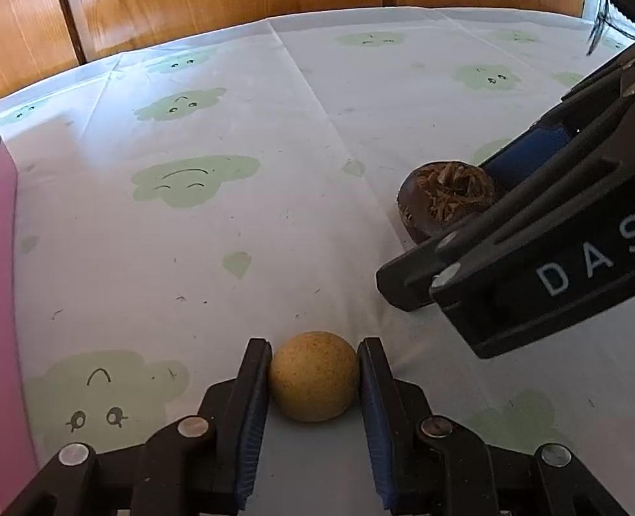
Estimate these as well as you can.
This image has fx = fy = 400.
distance camera the spot at pixel (323, 181)
Use mm. Leave out the unit. Answer: 189
what is distance of the spot at pixel (291, 380) to the camera
Use mm. Leave out the unit. Answer: 103
Between the spot at pixel (11, 282) and the spot at pixel (83, 357), what's closest to the camera? Answer: spot at pixel (83, 357)
Please identify which of the spot at pixel (353, 316) and the spot at pixel (300, 511) is nearest the camera. Answer: spot at pixel (300, 511)
Is the separation between the spot at pixel (455, 102) and the camera under 400 mm? Answer: Yep
